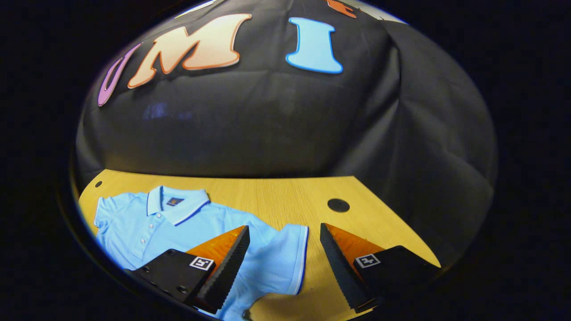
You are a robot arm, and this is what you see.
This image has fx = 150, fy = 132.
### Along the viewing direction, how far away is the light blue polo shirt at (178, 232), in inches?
It's about 6.6 in away.

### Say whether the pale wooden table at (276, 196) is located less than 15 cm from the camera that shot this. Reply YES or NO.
NO.

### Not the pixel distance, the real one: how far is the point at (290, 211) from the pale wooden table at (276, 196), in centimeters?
roughly 6.2 cm

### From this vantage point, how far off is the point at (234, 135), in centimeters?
The point at (234, 135) sits about 32.8 cm away.

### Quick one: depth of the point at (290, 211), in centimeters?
27.2 cm, roughly.

